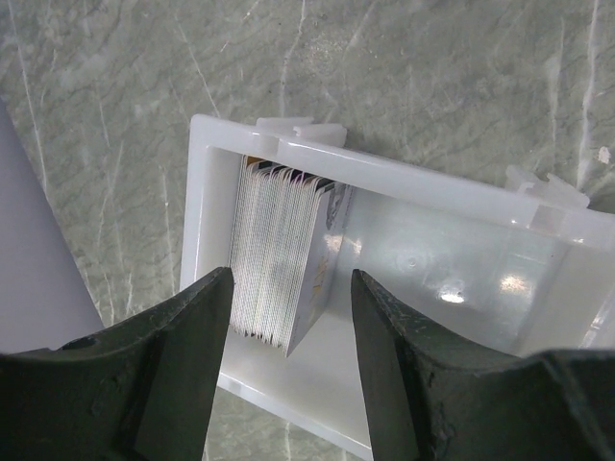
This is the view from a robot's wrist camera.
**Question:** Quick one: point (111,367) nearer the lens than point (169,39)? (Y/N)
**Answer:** Y

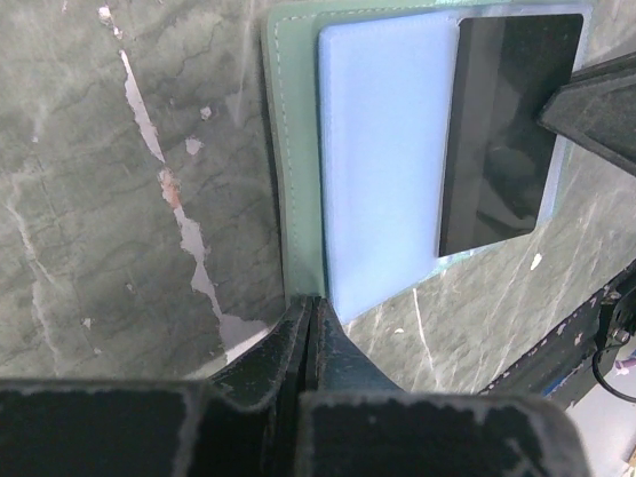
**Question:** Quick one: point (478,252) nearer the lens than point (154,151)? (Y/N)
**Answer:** N

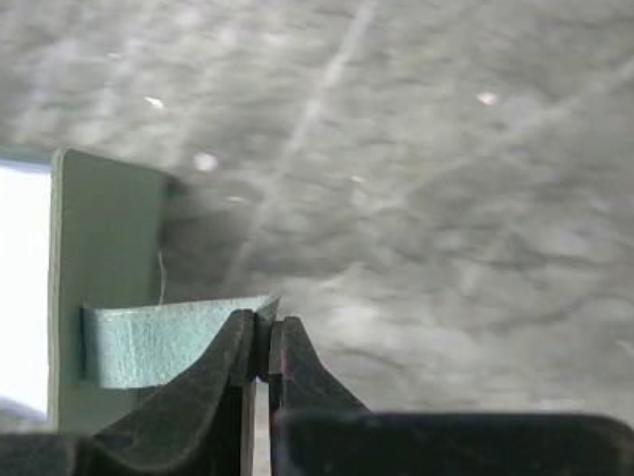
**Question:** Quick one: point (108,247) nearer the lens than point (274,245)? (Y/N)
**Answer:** Y

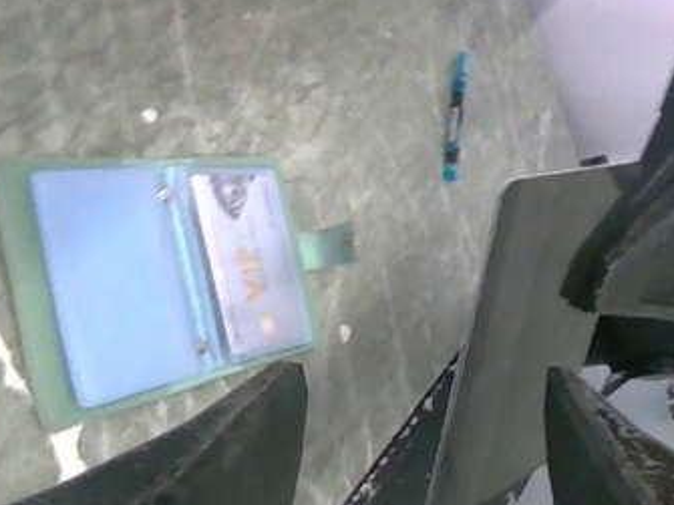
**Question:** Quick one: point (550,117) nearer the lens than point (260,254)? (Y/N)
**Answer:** N

